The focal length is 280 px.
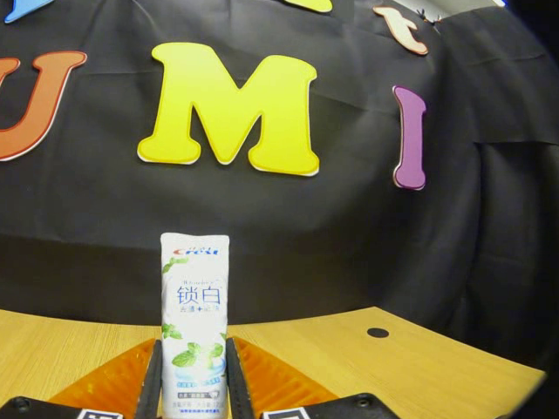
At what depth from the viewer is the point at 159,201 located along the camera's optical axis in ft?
1.373

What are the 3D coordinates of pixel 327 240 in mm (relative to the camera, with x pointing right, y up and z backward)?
(99, -70, -560)

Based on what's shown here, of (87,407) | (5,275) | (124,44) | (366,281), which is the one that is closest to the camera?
(87,407)

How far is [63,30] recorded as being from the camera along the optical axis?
13.13 inches

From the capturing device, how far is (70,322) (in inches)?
13.33

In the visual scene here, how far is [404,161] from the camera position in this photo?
2.034ft

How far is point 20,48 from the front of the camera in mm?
288

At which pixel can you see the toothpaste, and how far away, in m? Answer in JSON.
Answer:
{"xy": [194, 315], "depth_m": 0.117}

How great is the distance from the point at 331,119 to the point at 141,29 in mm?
444

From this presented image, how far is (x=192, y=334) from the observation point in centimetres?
11.0

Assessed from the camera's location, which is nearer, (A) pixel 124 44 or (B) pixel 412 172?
(A) pixel 124 44

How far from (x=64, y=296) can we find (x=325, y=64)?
755 mm

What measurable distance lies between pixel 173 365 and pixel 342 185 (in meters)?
0.509

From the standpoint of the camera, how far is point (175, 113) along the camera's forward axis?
43.3 cm

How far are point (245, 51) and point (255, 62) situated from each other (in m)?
0.034

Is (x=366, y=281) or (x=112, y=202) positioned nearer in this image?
(x=112, y=202)

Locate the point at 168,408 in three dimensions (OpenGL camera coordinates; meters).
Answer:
(-0.039, -0.098, -0.084)

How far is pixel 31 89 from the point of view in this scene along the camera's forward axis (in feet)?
1.031
